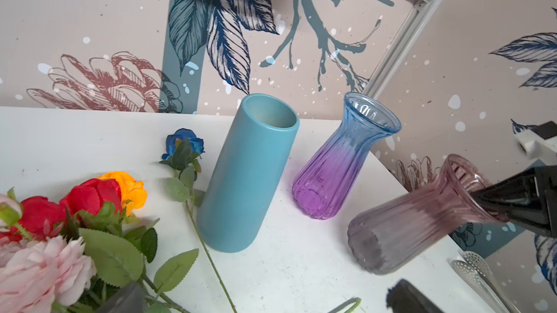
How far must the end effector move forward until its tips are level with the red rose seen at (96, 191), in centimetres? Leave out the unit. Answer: 18.2
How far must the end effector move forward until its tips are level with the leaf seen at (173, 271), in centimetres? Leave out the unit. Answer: 12.4
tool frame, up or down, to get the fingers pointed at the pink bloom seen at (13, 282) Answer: down
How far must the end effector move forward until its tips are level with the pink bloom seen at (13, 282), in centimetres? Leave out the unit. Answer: 6.3
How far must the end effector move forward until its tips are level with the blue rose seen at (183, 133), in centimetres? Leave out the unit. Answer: 36.5
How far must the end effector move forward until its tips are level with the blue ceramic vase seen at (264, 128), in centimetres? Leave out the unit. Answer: 18.5
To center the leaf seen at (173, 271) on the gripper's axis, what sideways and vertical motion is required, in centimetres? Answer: left 9.5 / down 14.0
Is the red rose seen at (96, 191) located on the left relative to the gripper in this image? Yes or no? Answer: yes
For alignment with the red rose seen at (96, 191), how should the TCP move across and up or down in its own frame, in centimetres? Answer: left 19.4 / down 8.7
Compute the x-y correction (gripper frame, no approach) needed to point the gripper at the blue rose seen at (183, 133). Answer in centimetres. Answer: left 14.5 / down 9.8
